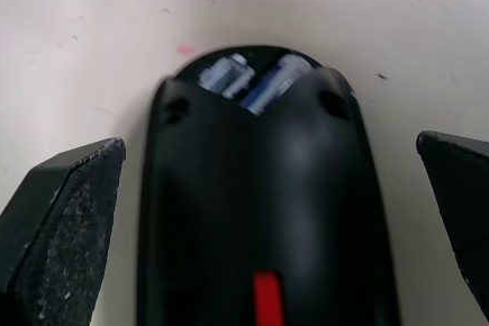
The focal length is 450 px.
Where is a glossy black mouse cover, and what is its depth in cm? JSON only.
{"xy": [266, 262], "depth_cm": 9.6}
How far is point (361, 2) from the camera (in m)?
0.174
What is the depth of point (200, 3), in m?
0.176
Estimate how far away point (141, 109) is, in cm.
14.8
